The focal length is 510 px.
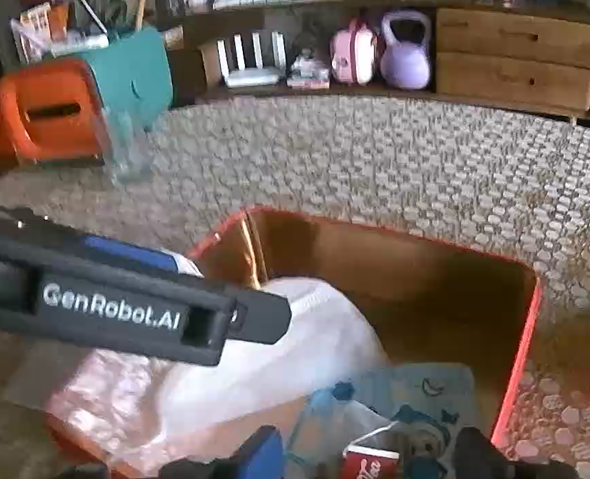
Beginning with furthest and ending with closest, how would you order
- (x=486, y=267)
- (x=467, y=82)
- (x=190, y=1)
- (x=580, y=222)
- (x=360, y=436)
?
(x=190, y=1) > (x=467, y=82) > (x=580, y=222) > (x=486, y=267) > (x=360, y=436)

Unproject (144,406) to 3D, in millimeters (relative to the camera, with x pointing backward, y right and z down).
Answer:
(-224, -73, 75)

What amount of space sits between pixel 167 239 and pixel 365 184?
0.583 ft

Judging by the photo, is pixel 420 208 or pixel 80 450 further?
pixel 420 208

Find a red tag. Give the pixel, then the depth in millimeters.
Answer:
[372,472], 174 millimeters

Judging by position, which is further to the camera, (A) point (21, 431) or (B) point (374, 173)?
(B) point (374, 173)

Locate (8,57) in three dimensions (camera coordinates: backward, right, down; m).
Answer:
(-2.182, -1.468, -0.960)

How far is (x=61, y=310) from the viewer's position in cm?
9.9

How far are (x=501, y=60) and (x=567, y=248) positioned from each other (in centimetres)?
126.8

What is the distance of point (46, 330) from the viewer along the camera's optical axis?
3.83 inches

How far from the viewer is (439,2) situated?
141.4 cm

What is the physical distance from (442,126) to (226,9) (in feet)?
4.863

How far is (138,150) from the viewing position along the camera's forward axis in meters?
0.519

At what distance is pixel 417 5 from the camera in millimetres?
1459

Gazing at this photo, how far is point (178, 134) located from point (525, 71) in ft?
3.929

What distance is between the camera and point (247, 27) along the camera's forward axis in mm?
1818

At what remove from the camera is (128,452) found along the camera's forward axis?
195 mm

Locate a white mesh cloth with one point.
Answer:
(272, 372)

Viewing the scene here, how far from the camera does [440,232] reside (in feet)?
1.232

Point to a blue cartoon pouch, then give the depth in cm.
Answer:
[422, 456], 20.4 cm
